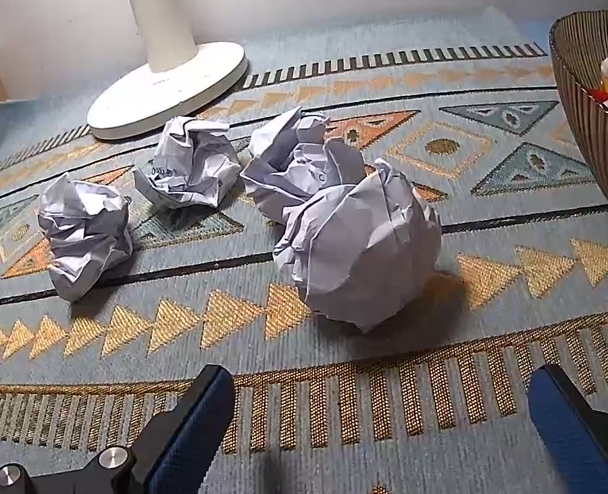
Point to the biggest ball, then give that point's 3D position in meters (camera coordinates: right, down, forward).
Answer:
(364,251), at (0.018, 0.001, 0.123)

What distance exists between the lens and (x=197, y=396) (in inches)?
3.82

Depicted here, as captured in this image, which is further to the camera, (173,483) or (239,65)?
(239,65)

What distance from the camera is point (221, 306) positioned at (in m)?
0.170

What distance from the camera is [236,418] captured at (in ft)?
0.441

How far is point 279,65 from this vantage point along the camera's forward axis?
1.104 feet

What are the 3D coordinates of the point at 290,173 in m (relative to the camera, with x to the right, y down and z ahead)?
(-0.006, -0.030, 0.170)

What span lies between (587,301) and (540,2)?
382 mm

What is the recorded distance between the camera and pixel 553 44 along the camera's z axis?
0.405ft

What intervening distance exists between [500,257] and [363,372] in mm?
74

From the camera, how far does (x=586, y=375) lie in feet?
0.369

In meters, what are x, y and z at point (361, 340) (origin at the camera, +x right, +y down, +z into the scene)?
(0.020, 0.033, 0.145)

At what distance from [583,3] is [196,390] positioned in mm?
506

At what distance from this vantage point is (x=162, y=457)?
7.4 cm

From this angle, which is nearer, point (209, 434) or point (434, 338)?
point (209, 434)

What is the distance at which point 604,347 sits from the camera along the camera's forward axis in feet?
0.383

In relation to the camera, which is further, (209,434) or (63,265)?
(63,265)

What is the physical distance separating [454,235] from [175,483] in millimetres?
143
